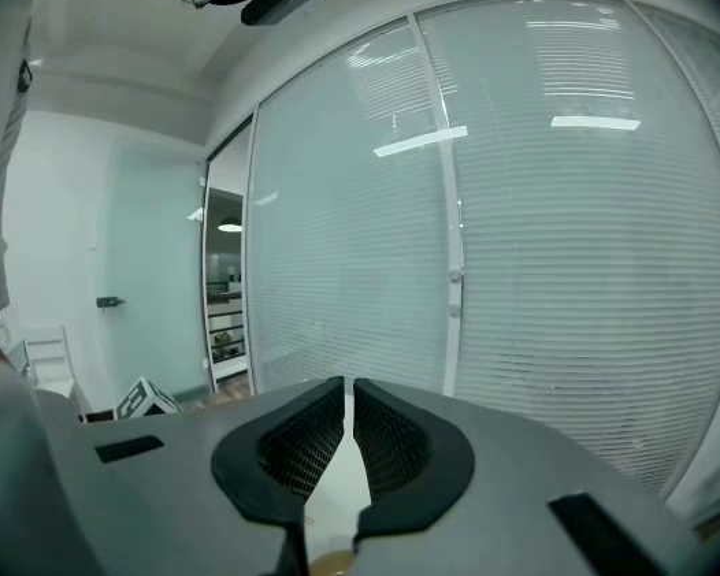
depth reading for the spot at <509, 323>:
523 millimetres
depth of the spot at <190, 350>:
1547 millimetres
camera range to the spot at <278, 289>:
1018 millimetres
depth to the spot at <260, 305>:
1107 millimetres
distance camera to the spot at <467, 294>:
582 millimetres
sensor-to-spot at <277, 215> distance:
995 millimetres
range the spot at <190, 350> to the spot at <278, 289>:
1394 millimetres
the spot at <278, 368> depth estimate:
1067 millimetres
